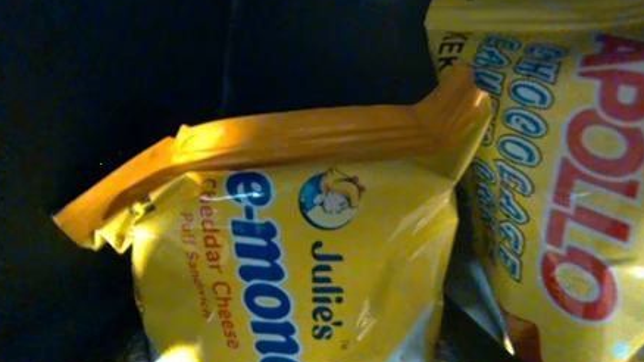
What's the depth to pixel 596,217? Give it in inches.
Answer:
Estimated at 2.7in.
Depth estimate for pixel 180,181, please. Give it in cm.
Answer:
Depth: 6.5cm.
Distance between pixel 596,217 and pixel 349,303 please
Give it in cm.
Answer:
I'd say 3.6cm.
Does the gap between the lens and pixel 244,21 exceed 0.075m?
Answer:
Yes
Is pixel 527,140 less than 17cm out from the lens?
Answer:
Yes
